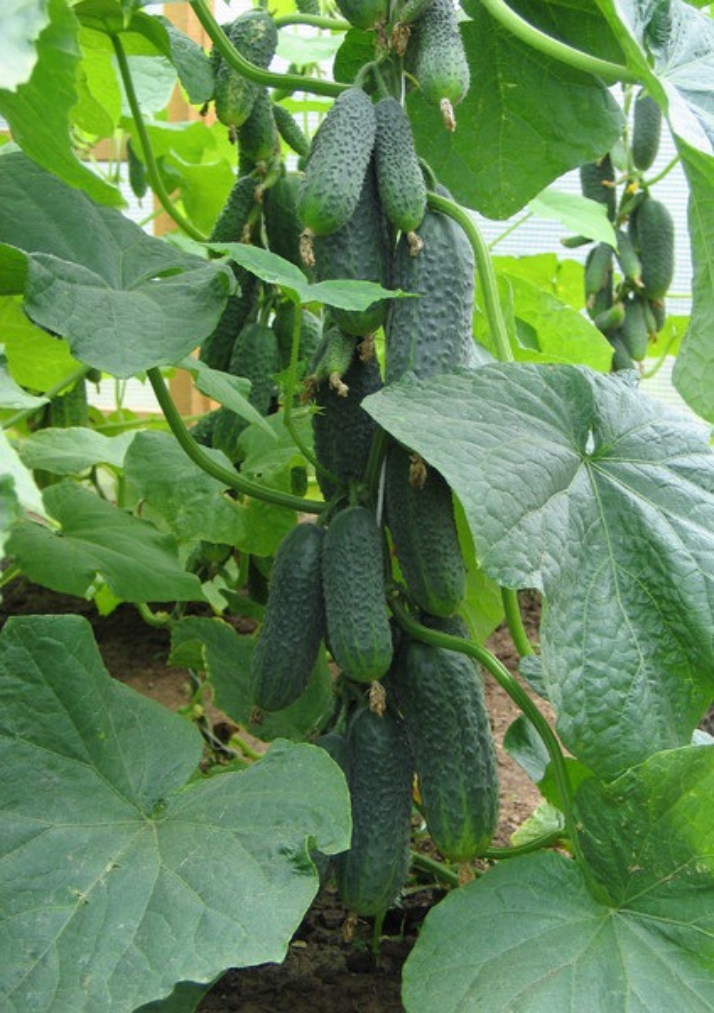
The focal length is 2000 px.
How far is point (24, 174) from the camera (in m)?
1.034
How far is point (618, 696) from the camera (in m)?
0.909
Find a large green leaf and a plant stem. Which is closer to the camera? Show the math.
Large green leaf: at (513, 122), depth ≈ 116.2 cm
Plant stem: at (515, 696), depth ≈ 97.8 cm
Depths: 97.8 < 116.2
Answer: plant stem
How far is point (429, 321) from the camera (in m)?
0.954
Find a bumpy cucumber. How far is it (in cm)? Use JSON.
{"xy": [449, 745], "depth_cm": 97.8}
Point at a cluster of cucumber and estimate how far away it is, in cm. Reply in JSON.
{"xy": [633, 247], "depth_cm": 184.7}
